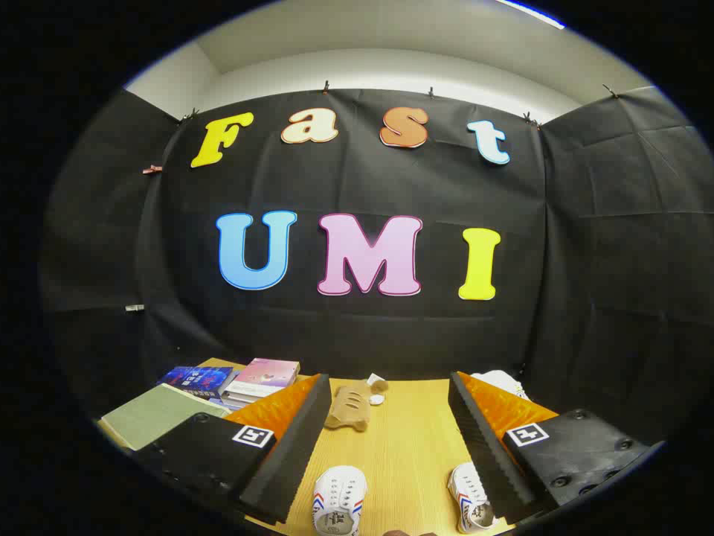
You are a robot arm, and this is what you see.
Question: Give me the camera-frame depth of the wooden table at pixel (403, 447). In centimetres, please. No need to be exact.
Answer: 39

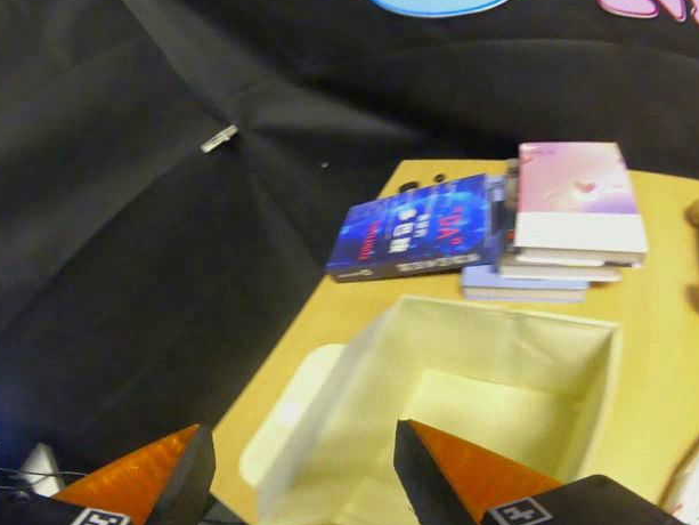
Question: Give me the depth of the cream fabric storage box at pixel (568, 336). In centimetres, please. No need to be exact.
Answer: 25

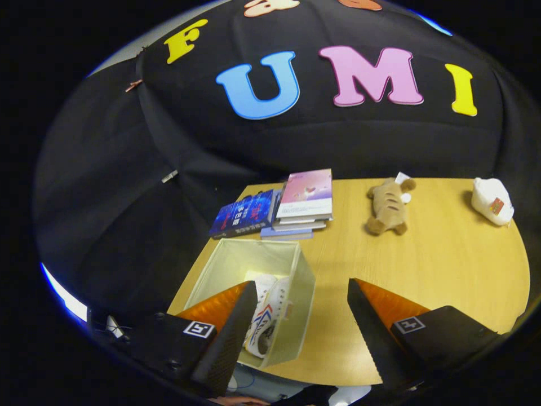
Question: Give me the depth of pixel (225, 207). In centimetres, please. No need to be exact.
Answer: 79

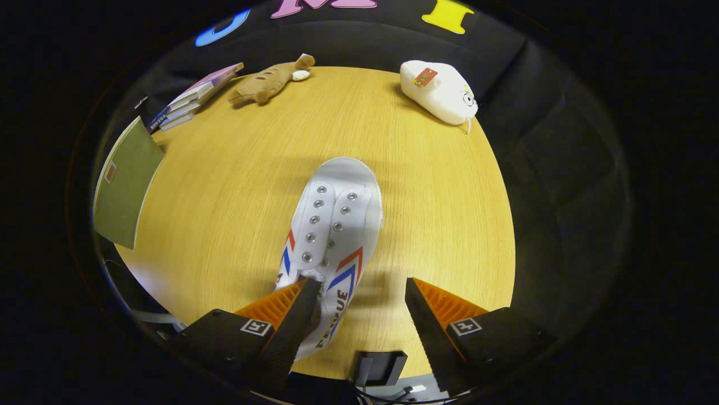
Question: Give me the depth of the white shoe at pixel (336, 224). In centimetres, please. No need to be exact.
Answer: 17

